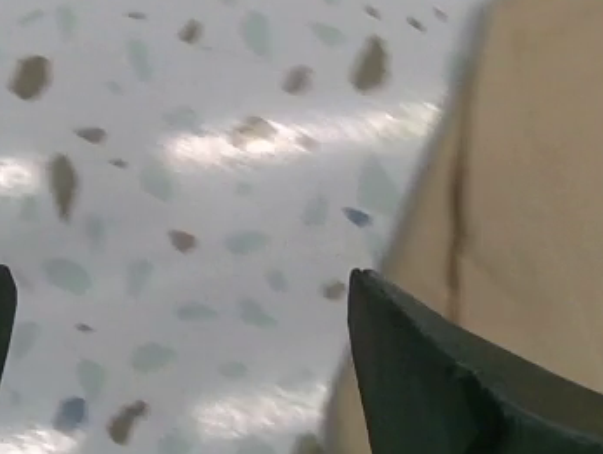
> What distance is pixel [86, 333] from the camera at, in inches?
10.4
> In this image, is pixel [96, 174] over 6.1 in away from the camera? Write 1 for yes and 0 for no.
1
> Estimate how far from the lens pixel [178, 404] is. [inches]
10.7
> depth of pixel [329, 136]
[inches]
11.1
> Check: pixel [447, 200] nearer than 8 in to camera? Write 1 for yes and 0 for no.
0
